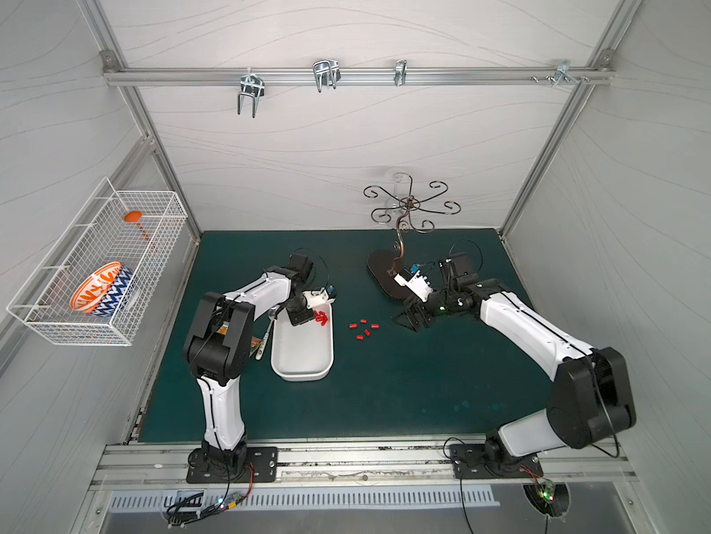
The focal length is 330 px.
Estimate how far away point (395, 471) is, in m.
0.74
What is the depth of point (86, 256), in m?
0.69
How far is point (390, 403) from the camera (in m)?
0.85
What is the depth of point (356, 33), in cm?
76.6
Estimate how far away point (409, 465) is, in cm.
76.3
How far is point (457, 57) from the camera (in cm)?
81.6
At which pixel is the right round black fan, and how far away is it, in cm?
(552, 499), 72.8 cm
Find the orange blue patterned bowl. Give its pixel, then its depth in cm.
(101, 296), 58.2 cm
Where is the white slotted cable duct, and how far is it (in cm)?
(468, 496), 72.1 cm
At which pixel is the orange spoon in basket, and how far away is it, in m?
(134, 216), 0.809 m
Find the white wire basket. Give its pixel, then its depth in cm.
(95, 284), 66.2 cm
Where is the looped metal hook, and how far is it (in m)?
(328, 72), 0.779 m
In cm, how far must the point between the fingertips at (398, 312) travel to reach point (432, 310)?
11.6
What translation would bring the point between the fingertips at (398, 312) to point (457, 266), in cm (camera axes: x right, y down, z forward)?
9.9, -12.1, -15.8
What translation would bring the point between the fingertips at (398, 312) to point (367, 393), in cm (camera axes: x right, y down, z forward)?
-8.0, 21.9, 1.8
